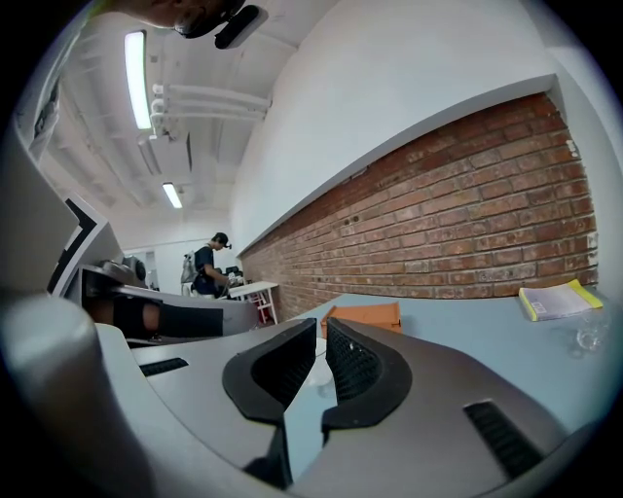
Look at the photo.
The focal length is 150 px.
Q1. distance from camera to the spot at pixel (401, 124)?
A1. 39.4 cm.

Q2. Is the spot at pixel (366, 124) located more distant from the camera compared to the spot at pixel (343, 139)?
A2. No.

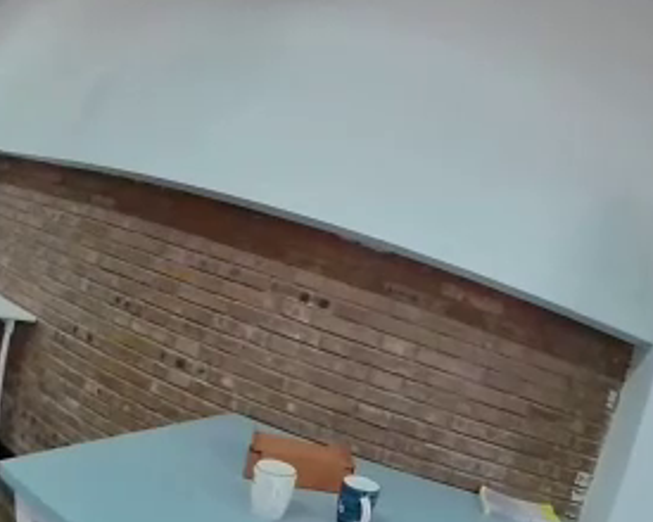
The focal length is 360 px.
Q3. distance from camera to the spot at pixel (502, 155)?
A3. 107.5 cm.

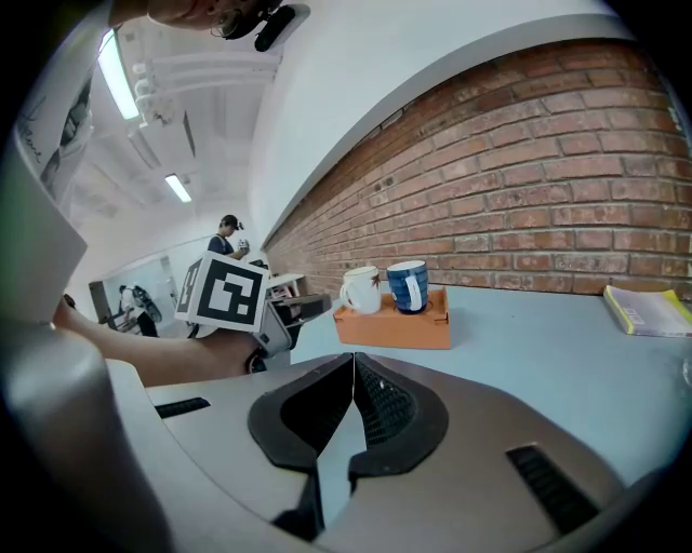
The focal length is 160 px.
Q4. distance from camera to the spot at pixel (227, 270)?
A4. 12.5 cm.

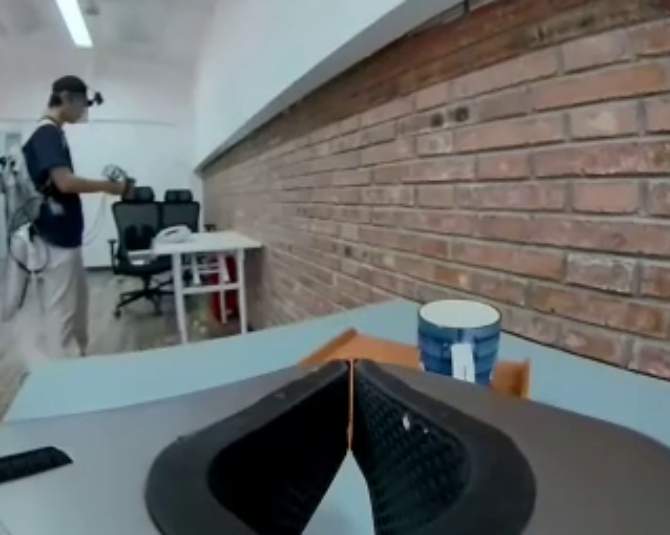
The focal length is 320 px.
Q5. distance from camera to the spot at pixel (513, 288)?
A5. 54.4 cm.

